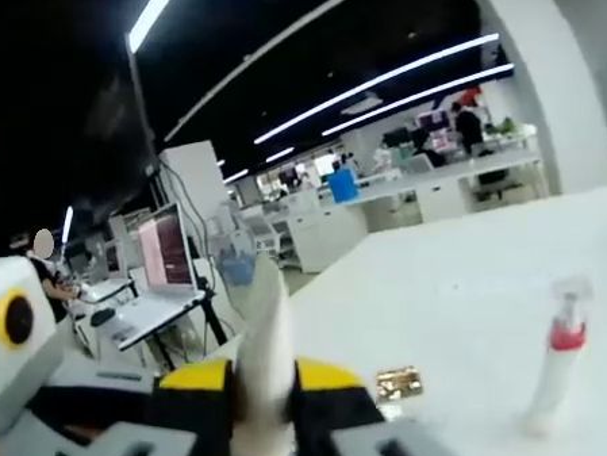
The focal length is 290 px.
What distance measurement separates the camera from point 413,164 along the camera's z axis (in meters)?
3.493

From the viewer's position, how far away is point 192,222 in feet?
14.418

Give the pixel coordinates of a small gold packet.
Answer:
[396,380]

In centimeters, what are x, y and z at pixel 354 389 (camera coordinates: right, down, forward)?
(1.9, 5.3, 8.2)

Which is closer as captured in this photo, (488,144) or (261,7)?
(261,7)

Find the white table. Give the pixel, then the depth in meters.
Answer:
(471,318), 0.424 meters

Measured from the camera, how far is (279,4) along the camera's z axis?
2061 mm

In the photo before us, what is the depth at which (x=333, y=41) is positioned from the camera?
3.118m

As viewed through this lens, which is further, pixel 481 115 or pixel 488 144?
pixel 481 115

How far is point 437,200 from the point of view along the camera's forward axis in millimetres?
2239

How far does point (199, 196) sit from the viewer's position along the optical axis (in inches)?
181.94

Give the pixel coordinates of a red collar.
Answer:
(568, 337)

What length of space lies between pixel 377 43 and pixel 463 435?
434.4cm

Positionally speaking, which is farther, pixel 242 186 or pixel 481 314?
pixel 242 186

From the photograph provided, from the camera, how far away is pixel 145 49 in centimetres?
202.7

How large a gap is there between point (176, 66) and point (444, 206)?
3.057 m

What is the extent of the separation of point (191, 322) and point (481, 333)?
2.250 m

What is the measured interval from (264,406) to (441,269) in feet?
2.248

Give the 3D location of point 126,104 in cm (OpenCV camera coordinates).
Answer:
(-36.8, -27.0, 47.5)

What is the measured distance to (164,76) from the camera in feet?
8.622
